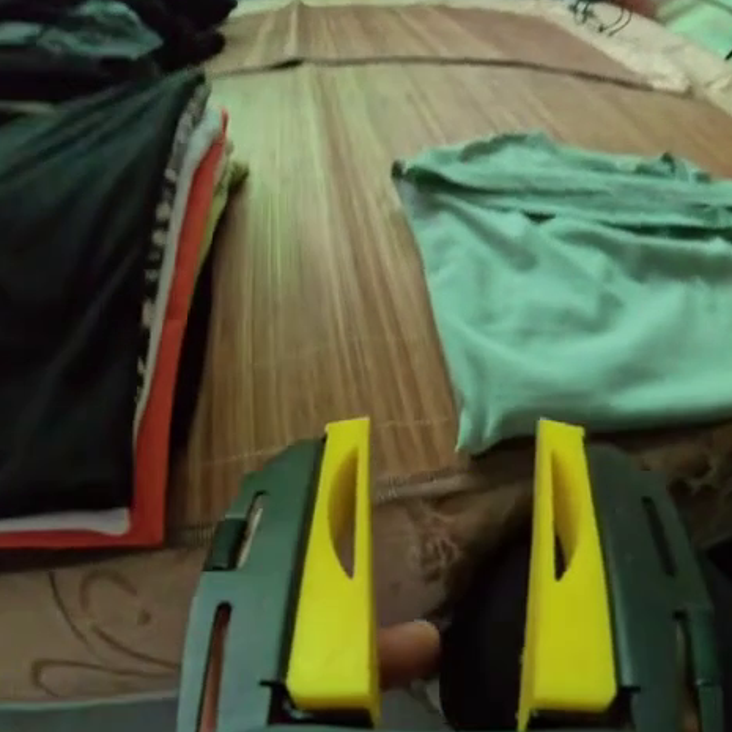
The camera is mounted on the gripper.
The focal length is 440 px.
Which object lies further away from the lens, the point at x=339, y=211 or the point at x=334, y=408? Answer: the point at x=339, y=211
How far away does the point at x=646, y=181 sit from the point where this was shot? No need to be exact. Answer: around 54cm
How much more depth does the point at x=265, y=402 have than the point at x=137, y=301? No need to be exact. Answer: around 7cm
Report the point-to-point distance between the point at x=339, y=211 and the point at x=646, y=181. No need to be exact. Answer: around 44cm
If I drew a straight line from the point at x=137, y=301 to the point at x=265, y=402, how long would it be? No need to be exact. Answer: around 12cm
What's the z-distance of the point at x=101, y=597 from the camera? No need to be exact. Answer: around 28cm
